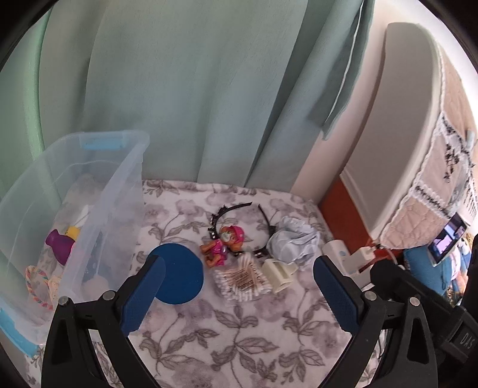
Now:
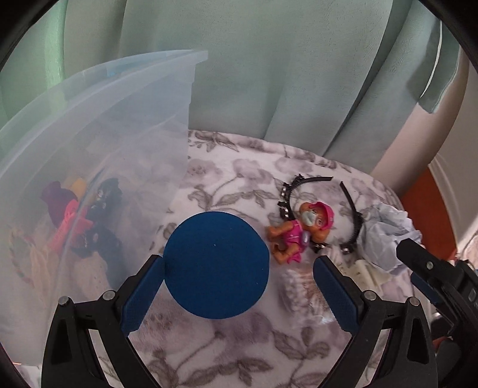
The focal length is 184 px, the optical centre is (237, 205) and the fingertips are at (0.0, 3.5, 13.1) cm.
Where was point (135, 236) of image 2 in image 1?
[118, 262]
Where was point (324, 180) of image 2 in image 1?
[244, 206]
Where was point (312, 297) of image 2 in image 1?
[233, 285]
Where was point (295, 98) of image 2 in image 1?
[214, 152]
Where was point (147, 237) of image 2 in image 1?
[126, 262]
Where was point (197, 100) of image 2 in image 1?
[146, 159]
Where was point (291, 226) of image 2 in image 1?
[214, 243]
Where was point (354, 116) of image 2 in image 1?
[263, 155]
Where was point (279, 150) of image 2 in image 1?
[209, 188]
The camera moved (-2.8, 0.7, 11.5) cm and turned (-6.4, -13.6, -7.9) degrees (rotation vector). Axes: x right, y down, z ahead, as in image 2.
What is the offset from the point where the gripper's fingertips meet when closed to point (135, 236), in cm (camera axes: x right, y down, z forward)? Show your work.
In image 1: (118, 262)
Lens distortion: too large to triangulate
Depth ≈ 14.1 cm
Right of the camera ≈ -8.9 cm
Down from the camera ≈ 2.7 cm
From the fingertips = (right, down, depth) - fingertips = (-8.9, 2.7, 14.1) - (0.0, 3.5, 13.1) = (-8.9, -0.8, 1.0) cm
Between the fingers? no
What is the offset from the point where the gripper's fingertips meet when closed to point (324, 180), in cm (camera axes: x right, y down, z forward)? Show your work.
In image 1: (244, 206)
Lens distortion: too large to triangulate
Depth ≈ 27.4 cm
Right of the camera ≈ 14.0 cm
Down from the camera ≈ -4.0 cm
From the fingertips = (right, down, depth) - fingertips = (14.0, -4.0, 27.4) - (0.0, 3.5, 13.1) = (14.0, -7.5, 14.3) cm
Between the fingers? no
